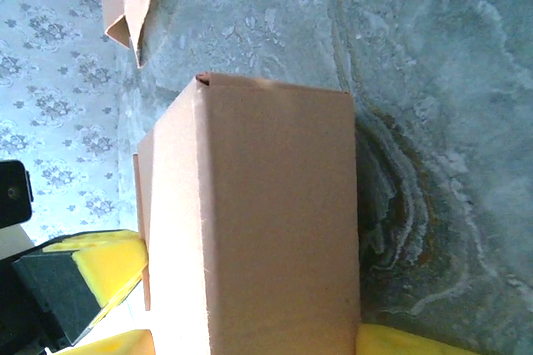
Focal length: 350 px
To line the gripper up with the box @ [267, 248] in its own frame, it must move 30 millimetres up.
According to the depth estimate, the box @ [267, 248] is 81 millimetres from the camera.
